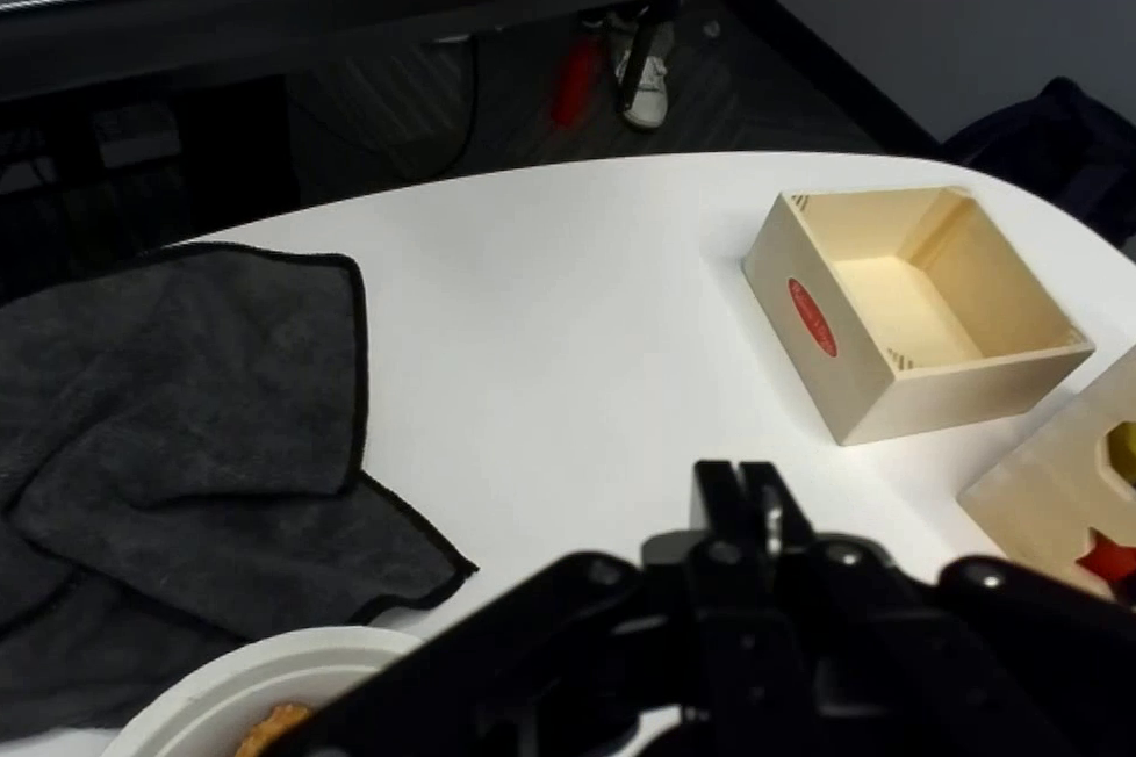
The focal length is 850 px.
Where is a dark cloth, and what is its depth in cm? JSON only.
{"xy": [112, 512], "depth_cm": 33.2}
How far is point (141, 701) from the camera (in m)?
0.30
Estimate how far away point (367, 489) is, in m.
0.38
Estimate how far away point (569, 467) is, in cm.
41.1
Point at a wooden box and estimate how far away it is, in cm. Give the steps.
Location: (933, 340)
Opposite edges: (851, 193), (979, 420)
Size in the image = √((979 − 851)² + (420 − 193)²) = 261 px
Physical size ≈ 14.5 cm
Distance from the camera = focal length × physical size / size in the image = 850 × 14.5 / 261 = 47.2 cm
